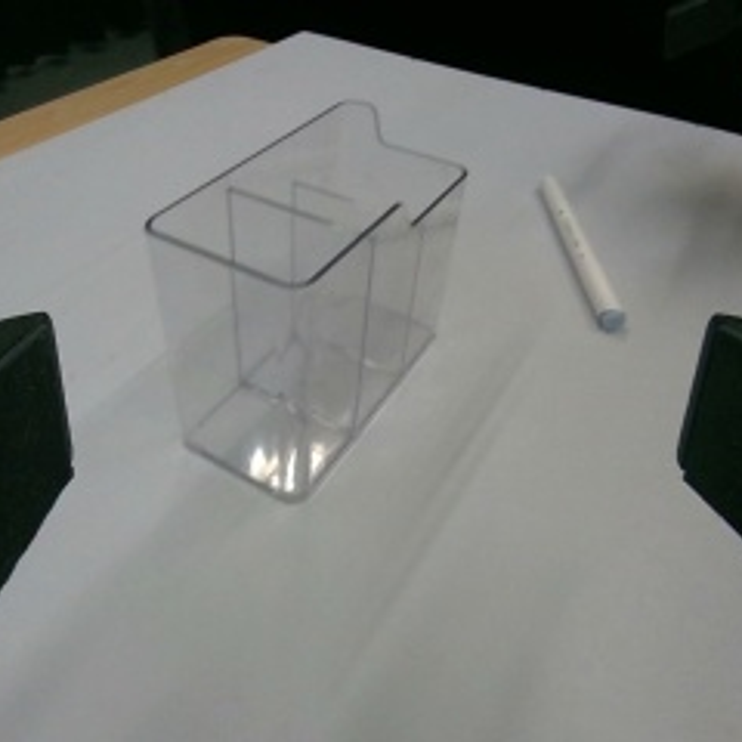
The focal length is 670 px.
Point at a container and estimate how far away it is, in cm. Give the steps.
Pixel: (304, 248)
Endpoints: (181, 421), (396, 145)
Size in the image = sqrt((396 - 181)**2 + (421 - 145)**2) = 350 px
Actual size ~ 14.9 cm
Depth = focal length * actual size / size in the image = 670 * 14.9 / 350 = 28.5 cm
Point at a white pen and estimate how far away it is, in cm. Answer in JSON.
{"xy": [610, 313], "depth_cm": 33.5}
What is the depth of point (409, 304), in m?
0.28
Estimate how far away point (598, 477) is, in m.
0.27
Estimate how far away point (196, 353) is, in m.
0.24
